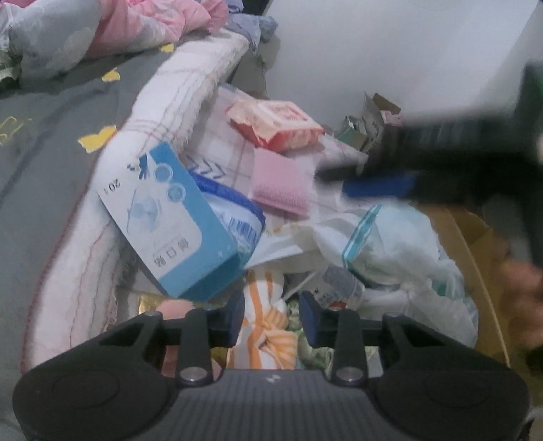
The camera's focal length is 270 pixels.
Query: How far back from the lens is pixel (80, 193)?
Result: ~16.7 cm
Query: Pixel (230, 109) — depth?
Result: ~43.0 cm
Query: Depth to pixel (104, 167), please.
Result: ~19.4 cm
